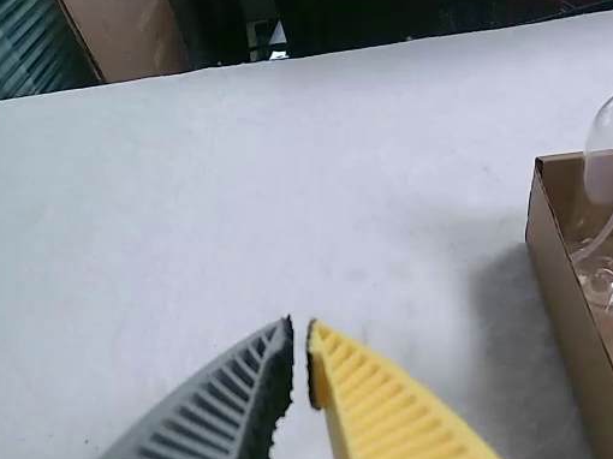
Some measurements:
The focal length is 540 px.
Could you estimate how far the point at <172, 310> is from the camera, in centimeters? 29.7 cm
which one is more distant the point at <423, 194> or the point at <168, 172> the point at <168, 172>
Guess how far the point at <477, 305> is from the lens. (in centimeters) 26.5 cm
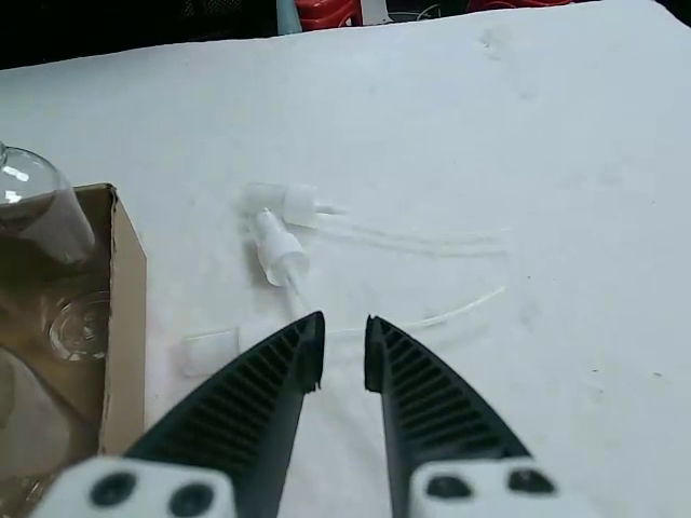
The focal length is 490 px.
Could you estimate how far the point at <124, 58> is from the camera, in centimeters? 38.5 cm
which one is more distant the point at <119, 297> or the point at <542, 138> the point at <542, 138>
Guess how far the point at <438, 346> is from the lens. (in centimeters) 22.7 cm
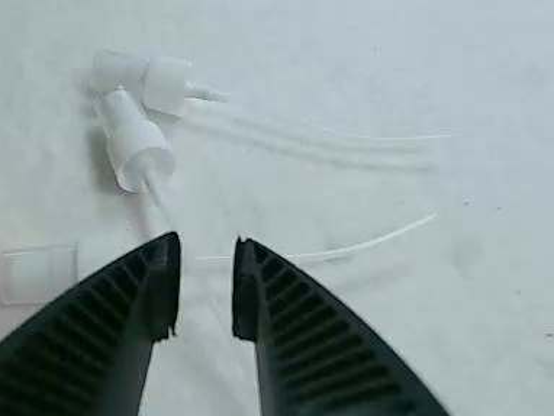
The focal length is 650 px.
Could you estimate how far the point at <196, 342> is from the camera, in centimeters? 21.4 cm
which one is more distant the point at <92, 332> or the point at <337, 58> the point at <337, 58>
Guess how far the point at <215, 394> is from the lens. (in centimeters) 20.5 cm
